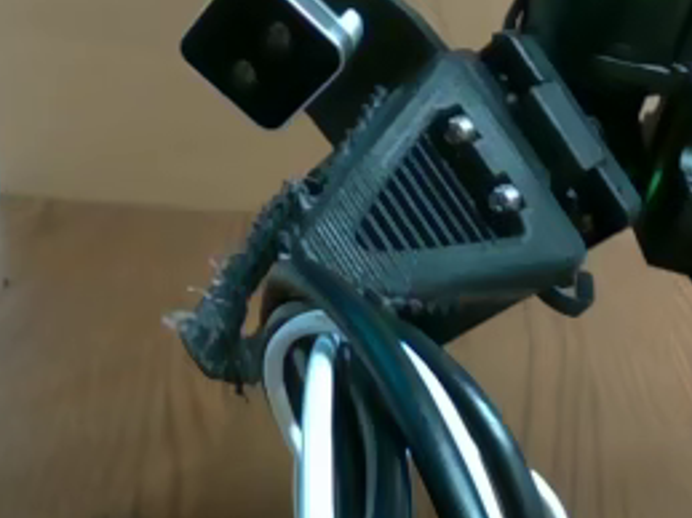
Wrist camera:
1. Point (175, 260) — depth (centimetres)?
85.7 centimetres
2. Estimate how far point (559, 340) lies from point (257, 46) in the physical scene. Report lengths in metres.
0.548 metres
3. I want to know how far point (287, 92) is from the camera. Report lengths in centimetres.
26.6 centimetres
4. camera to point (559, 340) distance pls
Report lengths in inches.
29.4 inches
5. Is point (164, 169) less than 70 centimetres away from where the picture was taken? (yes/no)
No
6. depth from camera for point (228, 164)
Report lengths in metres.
0.935 metres
